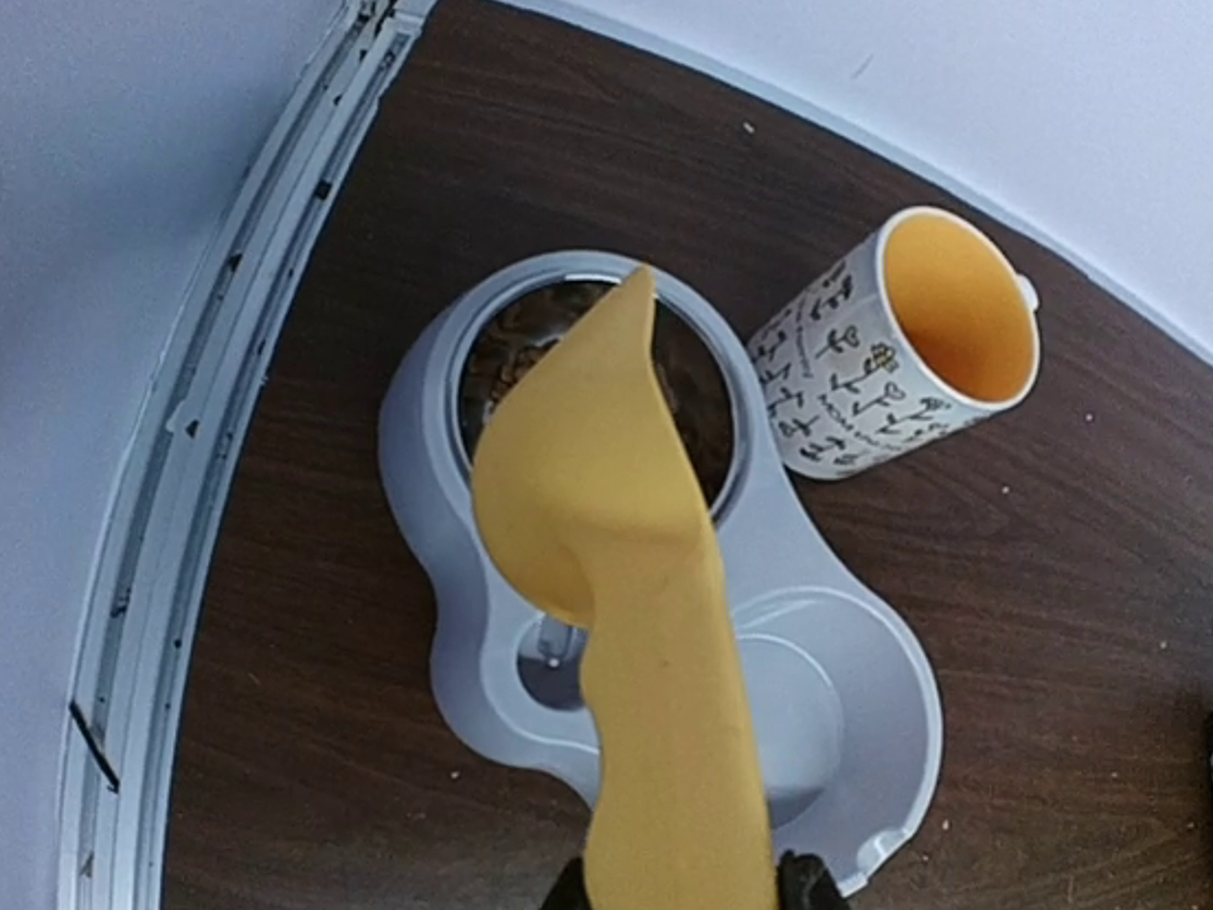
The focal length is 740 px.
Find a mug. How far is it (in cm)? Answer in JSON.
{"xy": [880, 371], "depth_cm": 26.4}
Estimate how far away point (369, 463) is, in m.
0.283
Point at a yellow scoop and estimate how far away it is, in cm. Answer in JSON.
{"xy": [593, 520], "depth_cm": 12.5}
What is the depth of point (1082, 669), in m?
0.420
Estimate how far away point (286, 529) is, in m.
0.264
